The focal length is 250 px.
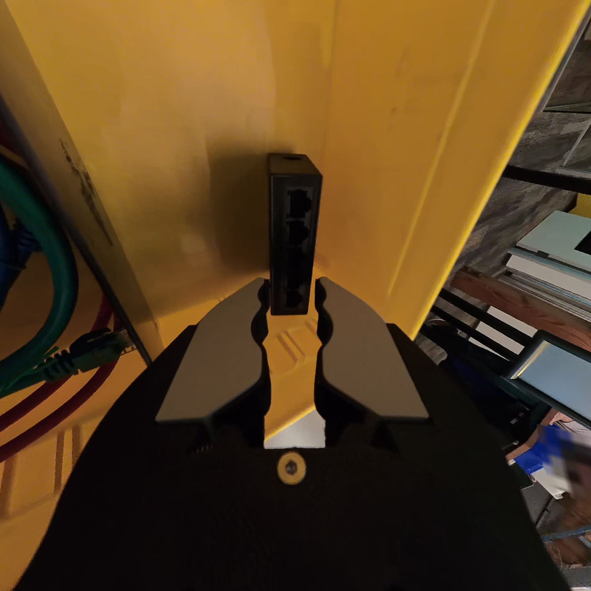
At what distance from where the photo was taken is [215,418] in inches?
2.52

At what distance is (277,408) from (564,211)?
5.505m

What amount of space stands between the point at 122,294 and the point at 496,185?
2.702 meters

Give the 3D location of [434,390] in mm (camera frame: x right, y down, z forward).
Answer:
(39, 27, 70)

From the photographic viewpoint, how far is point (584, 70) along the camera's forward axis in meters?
1.787

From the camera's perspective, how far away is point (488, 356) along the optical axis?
6.740 feet

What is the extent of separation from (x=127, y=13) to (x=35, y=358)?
0.135 metres

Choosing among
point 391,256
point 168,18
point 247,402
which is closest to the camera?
point 247,402

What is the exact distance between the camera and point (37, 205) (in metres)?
0.080

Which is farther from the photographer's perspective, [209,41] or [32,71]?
[209,41]

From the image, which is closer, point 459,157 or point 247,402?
point 247,402

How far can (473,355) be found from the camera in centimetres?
200.6

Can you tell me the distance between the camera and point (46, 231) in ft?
0.276

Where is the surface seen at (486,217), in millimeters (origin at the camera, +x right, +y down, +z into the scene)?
(1730, -703, 2243)

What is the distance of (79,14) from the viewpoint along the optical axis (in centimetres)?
8.6

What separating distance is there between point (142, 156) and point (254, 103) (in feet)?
0.206

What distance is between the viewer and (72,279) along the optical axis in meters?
0.095

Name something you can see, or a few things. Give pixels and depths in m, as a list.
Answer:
- green plug (96,348): 0.110 m
- black ethernet switch (294,236): 0.125 m
- yellow bin (383,128): 0.127 m
